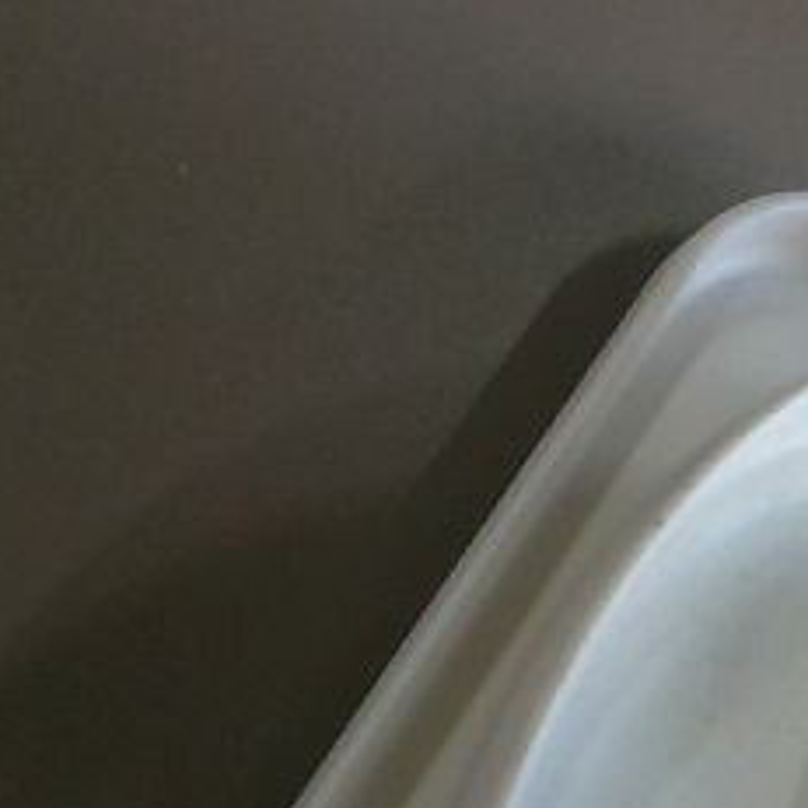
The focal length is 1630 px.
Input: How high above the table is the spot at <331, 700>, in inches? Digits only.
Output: 0.0
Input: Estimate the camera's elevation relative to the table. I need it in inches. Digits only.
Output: 8.2
